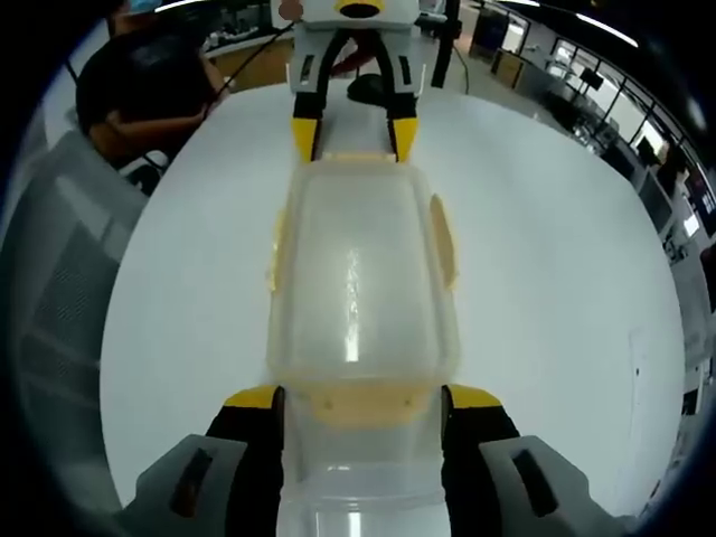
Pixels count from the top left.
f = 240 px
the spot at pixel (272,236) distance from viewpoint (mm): 161
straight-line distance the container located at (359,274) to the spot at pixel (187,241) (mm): 147
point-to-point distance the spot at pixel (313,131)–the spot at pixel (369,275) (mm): 124
